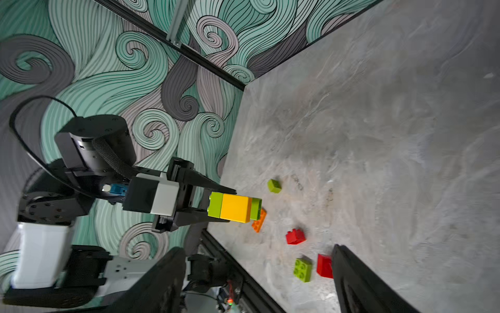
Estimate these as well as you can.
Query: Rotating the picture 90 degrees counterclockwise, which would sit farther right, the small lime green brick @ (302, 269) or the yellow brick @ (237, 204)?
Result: the small lime green brick
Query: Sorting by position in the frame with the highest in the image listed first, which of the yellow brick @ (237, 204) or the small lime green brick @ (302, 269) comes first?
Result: the yellow brick
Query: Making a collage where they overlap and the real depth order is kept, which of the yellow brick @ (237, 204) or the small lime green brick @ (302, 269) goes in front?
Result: the yellow brick
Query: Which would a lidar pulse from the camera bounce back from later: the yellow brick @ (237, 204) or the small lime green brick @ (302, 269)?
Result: the small lime green brick
